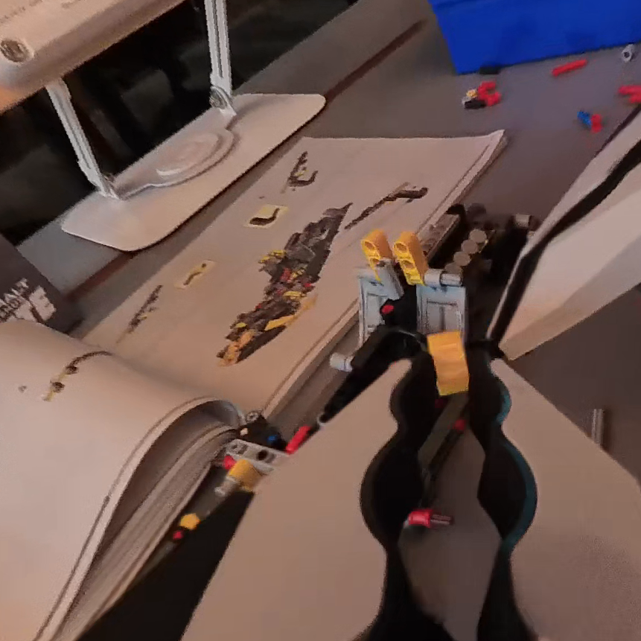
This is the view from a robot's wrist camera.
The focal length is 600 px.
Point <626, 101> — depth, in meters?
0.377 m.
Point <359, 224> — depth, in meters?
0.401 m.
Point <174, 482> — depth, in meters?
0.273 m.
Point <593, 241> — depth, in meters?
0.129 m.
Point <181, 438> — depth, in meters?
0.282 m.
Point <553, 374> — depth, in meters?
0.239 m.
